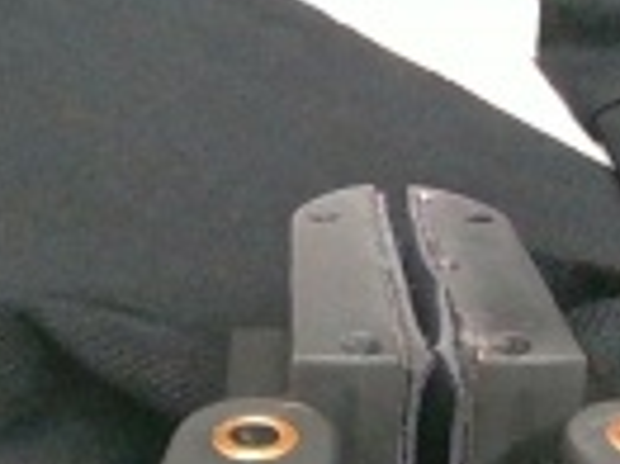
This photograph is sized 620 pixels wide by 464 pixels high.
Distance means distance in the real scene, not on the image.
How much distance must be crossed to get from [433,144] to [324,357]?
87 millimetres

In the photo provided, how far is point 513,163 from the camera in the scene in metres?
0.162

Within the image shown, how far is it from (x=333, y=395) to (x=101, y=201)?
7.9 cm

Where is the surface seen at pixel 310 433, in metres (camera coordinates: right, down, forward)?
(0.000, 0.015, 0.074)

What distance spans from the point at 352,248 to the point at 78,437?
0.050m

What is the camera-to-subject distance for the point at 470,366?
0.266 ft

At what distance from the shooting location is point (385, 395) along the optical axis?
8.1 centimetres

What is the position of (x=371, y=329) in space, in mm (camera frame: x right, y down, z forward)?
(5, 8, 86)

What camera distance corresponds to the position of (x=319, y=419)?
0.076 metres

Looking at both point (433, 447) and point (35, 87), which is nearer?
point (433, 447)

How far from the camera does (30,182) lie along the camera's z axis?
15.2 centimetres

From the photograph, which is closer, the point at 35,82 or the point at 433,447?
the point at 433,447

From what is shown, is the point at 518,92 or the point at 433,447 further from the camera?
the point at 518,92

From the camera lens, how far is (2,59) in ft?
0.536

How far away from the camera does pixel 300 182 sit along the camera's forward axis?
15.7 centimetres

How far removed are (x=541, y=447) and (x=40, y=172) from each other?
96mm

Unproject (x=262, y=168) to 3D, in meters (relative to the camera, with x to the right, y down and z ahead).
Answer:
(-0.007, -0.010, 0.157)

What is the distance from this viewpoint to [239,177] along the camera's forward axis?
0.513 feet

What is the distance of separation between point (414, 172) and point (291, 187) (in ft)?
0.064

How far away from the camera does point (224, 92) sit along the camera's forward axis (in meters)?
0.164
